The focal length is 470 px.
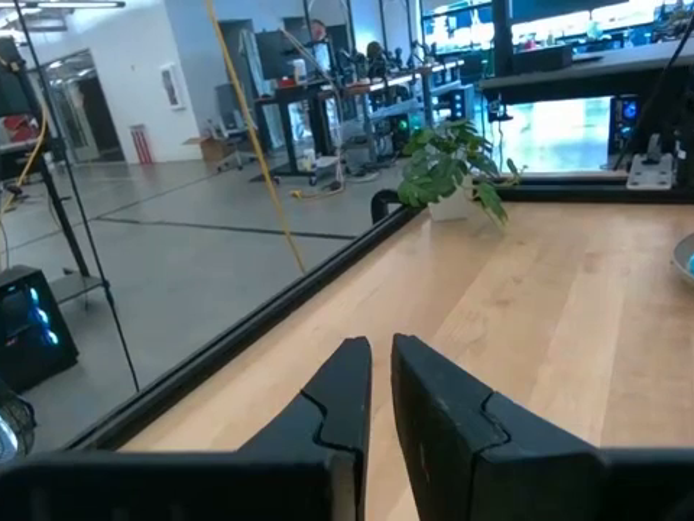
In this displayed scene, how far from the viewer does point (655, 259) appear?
1.586 ft

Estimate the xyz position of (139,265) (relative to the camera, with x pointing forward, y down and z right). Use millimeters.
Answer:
(2766, 31, -1250)

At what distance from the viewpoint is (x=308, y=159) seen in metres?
3.90

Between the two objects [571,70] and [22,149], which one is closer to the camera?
[571,70]

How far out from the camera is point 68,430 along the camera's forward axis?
1.46 metres

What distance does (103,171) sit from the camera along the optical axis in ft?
17.09

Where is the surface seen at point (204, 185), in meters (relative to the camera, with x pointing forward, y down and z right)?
(4.256, -0.682, -1.311)

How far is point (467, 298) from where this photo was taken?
46.9 centimetres

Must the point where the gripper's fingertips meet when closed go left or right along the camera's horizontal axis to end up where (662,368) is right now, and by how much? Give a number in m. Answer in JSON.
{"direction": "right", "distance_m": 0.217}

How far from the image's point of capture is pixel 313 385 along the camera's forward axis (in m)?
0.08

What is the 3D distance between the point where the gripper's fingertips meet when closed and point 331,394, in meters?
0.04

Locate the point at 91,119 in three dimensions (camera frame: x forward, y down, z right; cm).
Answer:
(471.1, -145.0, -263.0)

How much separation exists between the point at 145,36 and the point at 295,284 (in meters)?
5.01

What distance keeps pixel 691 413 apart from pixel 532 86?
1007mm

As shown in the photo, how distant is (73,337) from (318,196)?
1982 mm

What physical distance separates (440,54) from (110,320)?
3.23m

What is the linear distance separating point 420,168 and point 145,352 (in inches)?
61.78

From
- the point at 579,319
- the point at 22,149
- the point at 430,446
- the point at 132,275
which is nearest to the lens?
the point at 430,446

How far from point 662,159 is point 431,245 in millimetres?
359

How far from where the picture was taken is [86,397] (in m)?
1.62

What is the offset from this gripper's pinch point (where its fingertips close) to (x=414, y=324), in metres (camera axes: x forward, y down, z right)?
(0.333, 0.040, 0.056)

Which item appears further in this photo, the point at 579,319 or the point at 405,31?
the point at 405,31

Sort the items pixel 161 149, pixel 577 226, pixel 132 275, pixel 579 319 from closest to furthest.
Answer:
pixel 579 319 → pixel 577 226 → pixel 132 275 → pixel 161 149

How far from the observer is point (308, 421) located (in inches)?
2.56

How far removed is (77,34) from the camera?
4.42m

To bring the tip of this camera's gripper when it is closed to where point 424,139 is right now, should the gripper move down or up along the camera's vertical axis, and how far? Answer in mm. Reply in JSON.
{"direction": "up", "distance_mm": 188}
